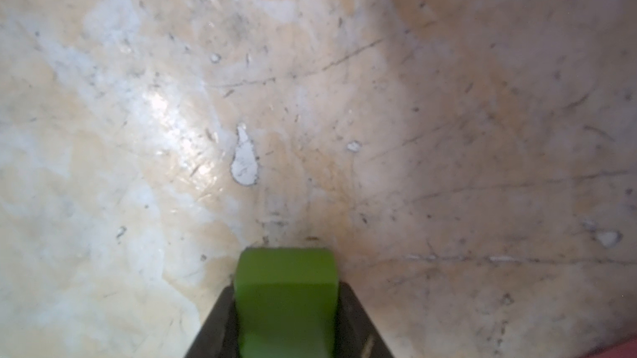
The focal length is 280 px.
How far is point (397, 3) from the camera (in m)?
0.075
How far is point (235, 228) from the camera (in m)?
0.093
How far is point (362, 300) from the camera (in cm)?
9.9
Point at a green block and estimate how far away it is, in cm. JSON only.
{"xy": [285, 280], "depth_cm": 8.3}
